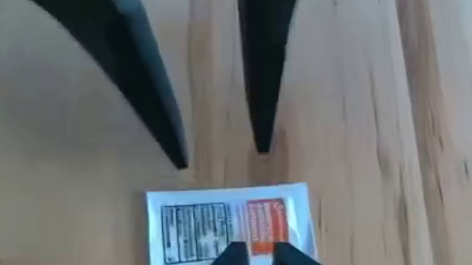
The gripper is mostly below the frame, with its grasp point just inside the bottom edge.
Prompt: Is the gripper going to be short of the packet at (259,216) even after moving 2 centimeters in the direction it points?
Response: yes

